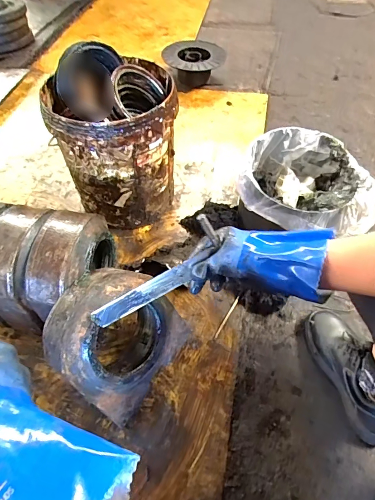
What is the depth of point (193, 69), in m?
1.432
